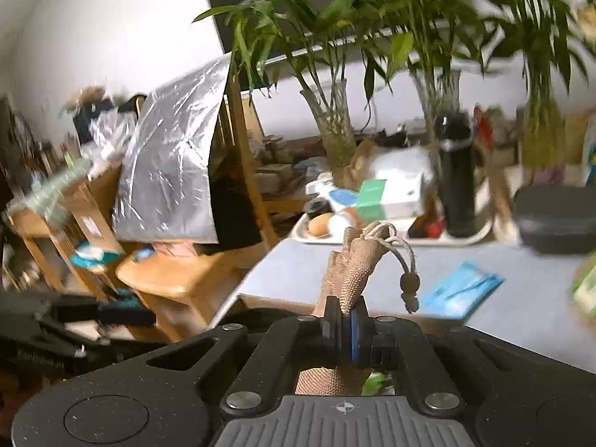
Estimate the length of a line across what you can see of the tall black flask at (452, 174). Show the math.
Real span ≈ 6.1 cm
Endpoints: (439, 175), (474, 174)
Span in pixels = √((474 − 439)² + (175 − 174)²) = 35 px
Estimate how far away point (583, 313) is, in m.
0.390
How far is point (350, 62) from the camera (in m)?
1.200
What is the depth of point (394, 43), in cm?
51.4
